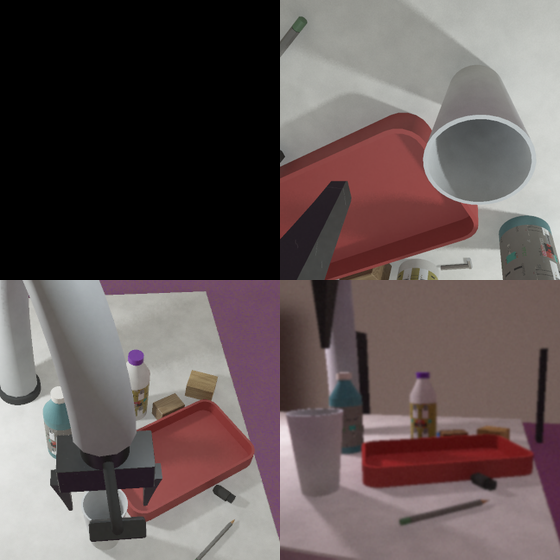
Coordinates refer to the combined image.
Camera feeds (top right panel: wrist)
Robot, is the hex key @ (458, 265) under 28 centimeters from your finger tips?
Nope
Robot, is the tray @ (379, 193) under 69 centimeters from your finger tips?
Yep
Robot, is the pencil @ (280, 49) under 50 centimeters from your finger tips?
Yep
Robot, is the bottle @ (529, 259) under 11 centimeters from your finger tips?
Nope
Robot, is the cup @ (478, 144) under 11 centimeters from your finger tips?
Nope
